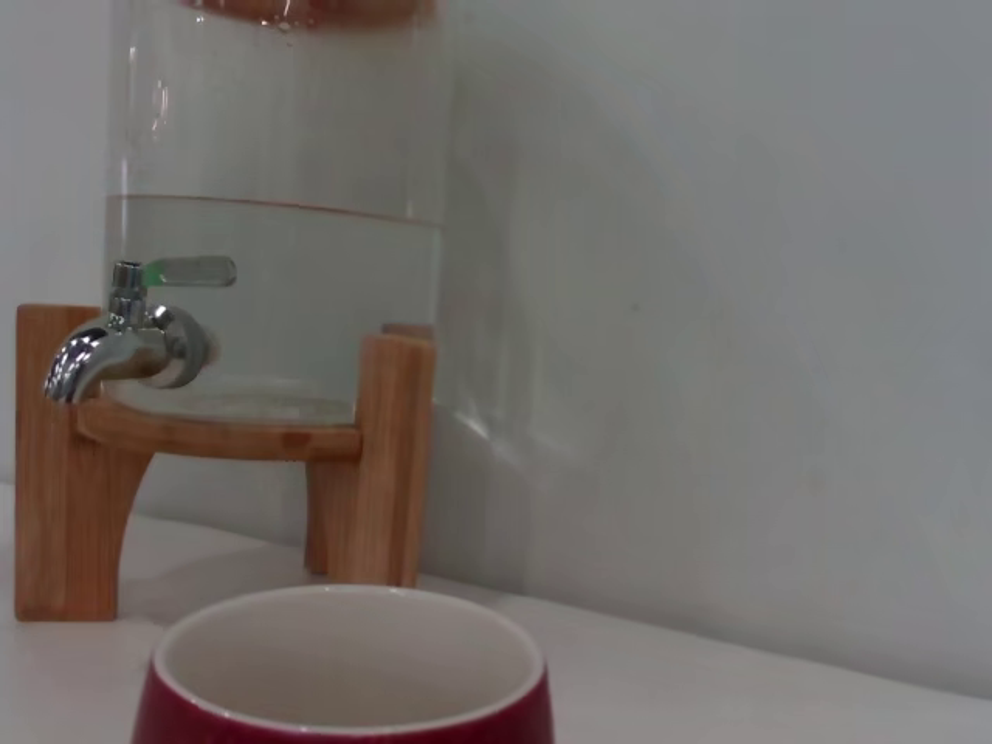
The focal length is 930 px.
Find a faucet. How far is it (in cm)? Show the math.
Location: (157, 344)
Edge pixels: (135, 263), (143, 380)
Span in the image = √((143 − 135)² + (380 − 263)²) = 117 px
Real span ≈ 4.5 cm
Depth = focal length × real span / span in the image = 930 × 4.5 / 117 = 35.8 cm
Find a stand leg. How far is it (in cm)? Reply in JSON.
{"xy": [78, 484], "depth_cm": 41.9}
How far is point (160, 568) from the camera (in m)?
0.518
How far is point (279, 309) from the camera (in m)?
0.389
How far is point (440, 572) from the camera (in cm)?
53.9
